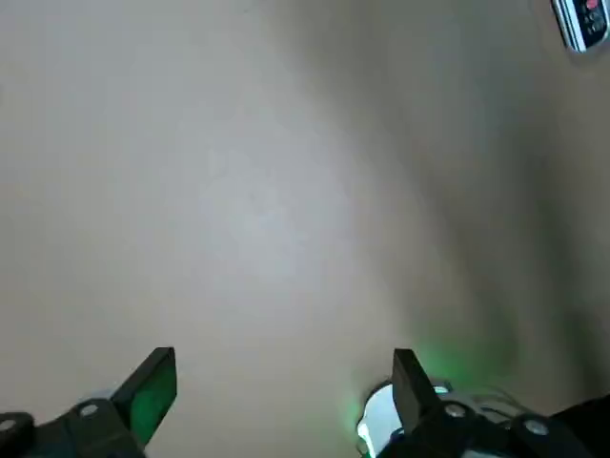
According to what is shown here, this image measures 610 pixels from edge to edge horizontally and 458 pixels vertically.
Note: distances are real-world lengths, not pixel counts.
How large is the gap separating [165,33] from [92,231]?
0.31 metres

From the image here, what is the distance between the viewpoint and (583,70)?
20.30 inches

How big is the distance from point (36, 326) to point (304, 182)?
0.51 meters

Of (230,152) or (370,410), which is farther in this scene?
(370,410)

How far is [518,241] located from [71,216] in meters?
0.70

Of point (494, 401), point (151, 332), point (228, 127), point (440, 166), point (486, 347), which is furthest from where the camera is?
point (494, 401)

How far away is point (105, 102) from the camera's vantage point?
50.0cm

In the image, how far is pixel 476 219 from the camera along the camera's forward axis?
586 mm

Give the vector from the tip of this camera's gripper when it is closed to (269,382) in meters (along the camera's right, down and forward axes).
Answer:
(-0.061, 0.222, 0.523)

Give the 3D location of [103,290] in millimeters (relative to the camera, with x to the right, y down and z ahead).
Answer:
(-331, 92, 598)

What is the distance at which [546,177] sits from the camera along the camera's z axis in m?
0.57

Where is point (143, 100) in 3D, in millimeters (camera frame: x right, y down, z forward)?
(-223, -182, 501)

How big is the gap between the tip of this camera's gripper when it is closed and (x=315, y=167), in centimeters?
41.7

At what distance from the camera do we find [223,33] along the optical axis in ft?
1.57

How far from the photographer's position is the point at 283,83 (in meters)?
0.50

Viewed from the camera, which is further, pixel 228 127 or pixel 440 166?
pixel 440 166

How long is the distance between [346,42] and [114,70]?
1.015 ft

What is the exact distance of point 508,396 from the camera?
72.0 cm

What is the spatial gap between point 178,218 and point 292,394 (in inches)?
15.29

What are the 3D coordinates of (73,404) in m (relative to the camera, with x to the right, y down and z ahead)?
(-0.429, 0.313, 0.675)

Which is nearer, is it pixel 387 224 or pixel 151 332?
pixel 387 224

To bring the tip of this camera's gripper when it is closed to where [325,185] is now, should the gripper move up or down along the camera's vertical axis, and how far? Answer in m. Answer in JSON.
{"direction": "up", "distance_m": 0.124}

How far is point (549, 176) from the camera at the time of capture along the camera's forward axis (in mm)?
567

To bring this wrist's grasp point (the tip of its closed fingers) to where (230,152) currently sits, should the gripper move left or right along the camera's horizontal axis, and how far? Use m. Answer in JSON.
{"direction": "left", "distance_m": 0.102}

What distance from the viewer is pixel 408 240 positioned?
594 millimetres

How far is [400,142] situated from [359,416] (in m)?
0.52

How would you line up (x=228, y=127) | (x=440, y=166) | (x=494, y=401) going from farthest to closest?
(x=494, y=401) → (x=440, y=166) → (x=228, y=127)
